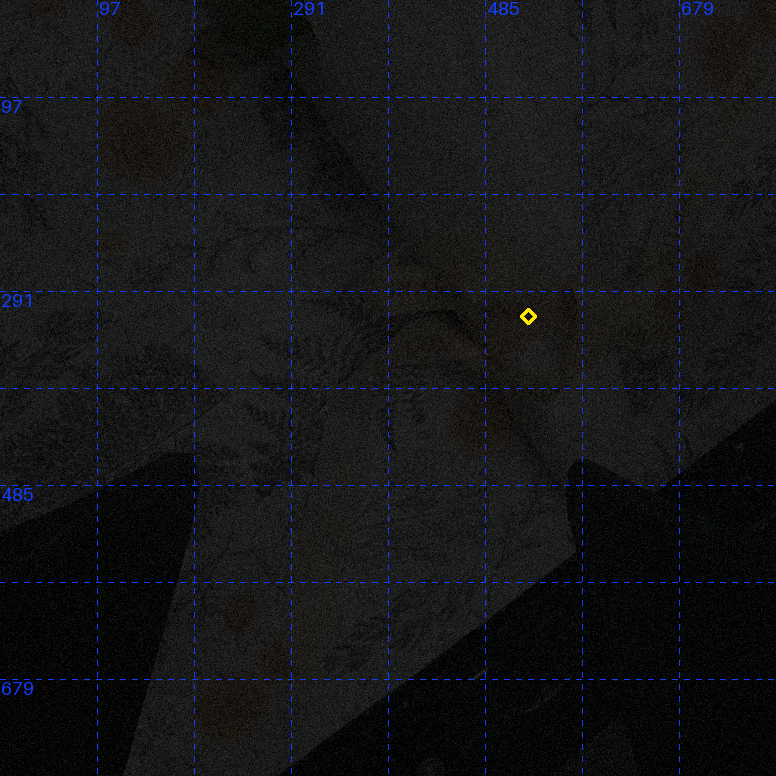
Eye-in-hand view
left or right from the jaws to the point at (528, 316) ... Right.
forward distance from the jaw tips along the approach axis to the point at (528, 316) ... 15.8 cm.
